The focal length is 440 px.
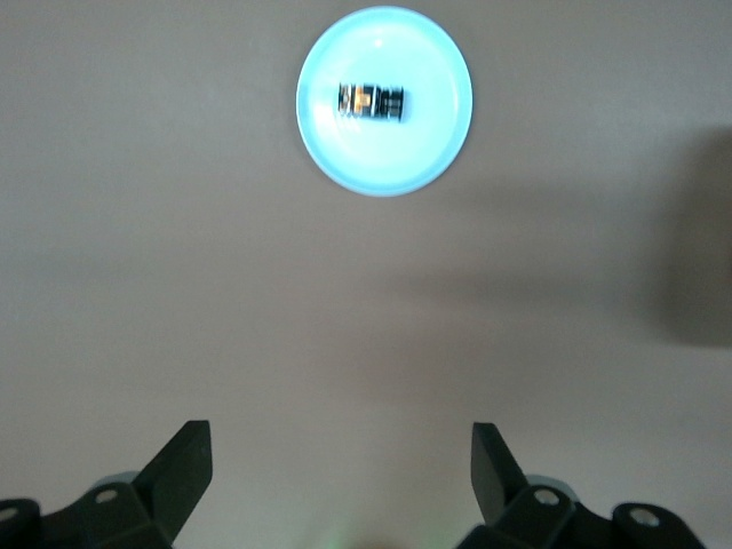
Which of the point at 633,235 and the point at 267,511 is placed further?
the point at 267,511

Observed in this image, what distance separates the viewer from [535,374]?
0.562 meters

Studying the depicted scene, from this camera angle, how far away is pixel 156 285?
55.2cm

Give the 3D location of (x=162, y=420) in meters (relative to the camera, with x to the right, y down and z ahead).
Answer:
(-0.285, 0.194, 0.607)

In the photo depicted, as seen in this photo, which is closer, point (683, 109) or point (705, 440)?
point (683, 109)

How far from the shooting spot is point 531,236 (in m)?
0.514

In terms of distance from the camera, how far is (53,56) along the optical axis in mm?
482

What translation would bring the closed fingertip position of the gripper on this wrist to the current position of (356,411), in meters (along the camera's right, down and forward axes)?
(-0.007, 0.113, 0.425)

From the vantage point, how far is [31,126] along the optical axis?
1.654ft

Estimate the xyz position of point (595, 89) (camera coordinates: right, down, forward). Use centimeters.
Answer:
(24.0, -20.2, 46.7)

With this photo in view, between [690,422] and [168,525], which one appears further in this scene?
[690,422]

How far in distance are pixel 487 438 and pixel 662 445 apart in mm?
595

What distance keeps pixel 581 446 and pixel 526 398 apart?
107 mm

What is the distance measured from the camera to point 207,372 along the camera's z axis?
1.913 ft

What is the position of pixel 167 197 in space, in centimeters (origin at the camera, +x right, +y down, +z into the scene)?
(-23.8, -9.7, 52.0)

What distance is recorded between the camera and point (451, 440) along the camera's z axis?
0.595 m

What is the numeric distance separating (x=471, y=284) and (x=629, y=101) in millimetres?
258

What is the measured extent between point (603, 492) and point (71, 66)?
33.41 inches

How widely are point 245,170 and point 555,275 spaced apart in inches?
15.07

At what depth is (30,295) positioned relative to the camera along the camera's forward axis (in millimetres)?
564

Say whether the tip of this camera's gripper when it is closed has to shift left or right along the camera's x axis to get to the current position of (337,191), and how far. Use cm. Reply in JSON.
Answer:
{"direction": "left", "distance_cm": 2.6}

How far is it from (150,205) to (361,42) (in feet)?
1.000

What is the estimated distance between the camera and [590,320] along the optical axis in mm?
539

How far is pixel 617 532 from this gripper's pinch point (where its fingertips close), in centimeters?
9.4

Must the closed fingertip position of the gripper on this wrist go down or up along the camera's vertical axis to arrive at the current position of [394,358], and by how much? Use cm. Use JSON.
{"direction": "down", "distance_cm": 3.8}

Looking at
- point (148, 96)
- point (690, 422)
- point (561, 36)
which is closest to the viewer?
point (561, 36)

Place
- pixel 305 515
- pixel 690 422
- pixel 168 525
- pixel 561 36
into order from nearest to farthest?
pixel 168 525, pixel 561 36, pixel 690 422, pixel 305 515
